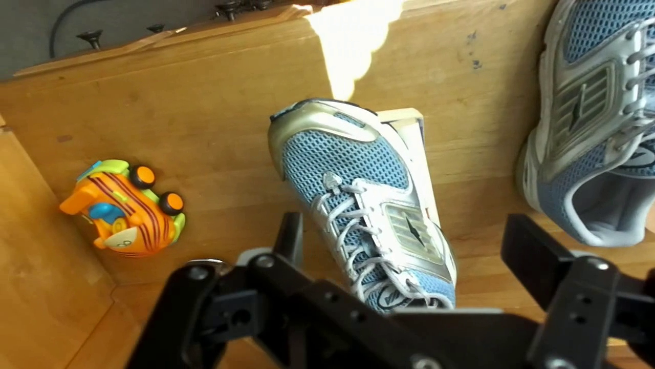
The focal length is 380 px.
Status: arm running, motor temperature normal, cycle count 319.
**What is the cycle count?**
319 cycles

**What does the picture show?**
A robot gripper is over a wooden surface with a pair of blue and silver sneakers and a small colourful toy vehicle.

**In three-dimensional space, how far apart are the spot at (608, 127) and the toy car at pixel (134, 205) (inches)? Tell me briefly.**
Around 17.5 inches.

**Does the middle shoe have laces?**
Yes, it does.

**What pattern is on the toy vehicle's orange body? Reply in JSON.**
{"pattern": "stripes"}

